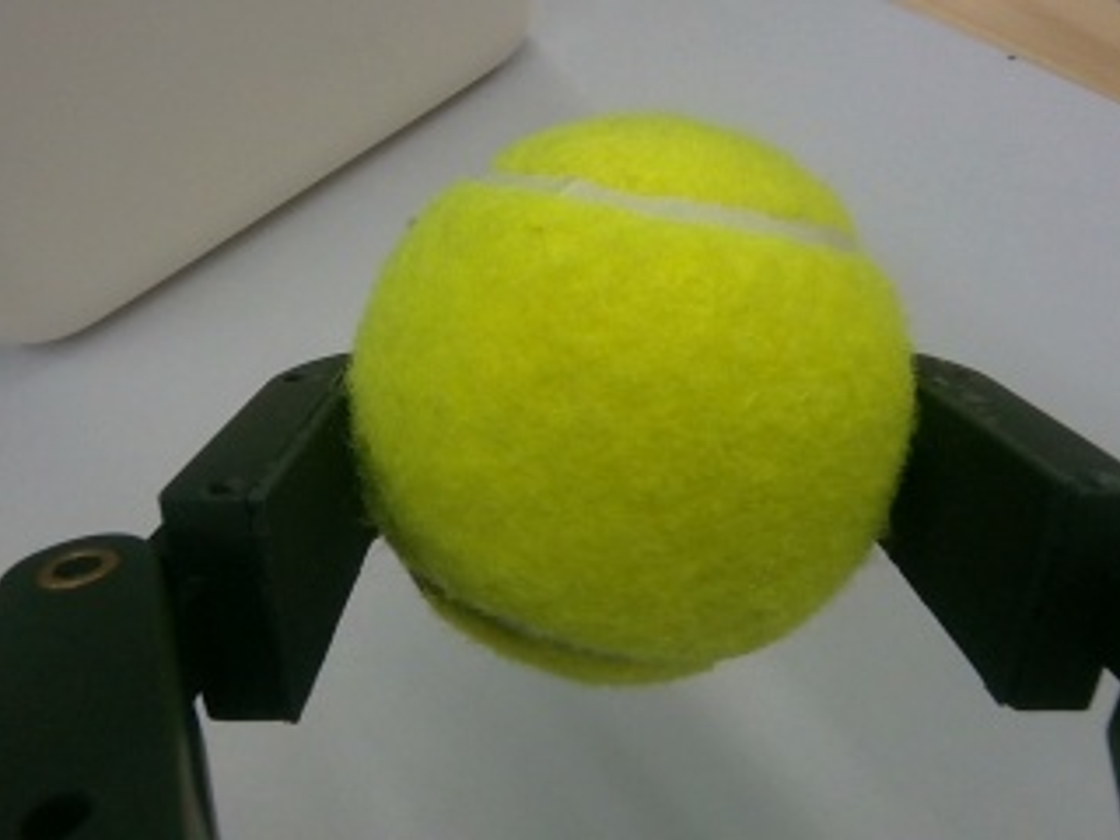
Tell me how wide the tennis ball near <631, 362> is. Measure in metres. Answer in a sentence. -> The tennis ball near <631, 362> is approximately 0.060m in width.
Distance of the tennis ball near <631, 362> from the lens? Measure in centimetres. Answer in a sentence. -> From the viewpoint of this photo, the tennis ball near <631, 362> is 7.1cm away.
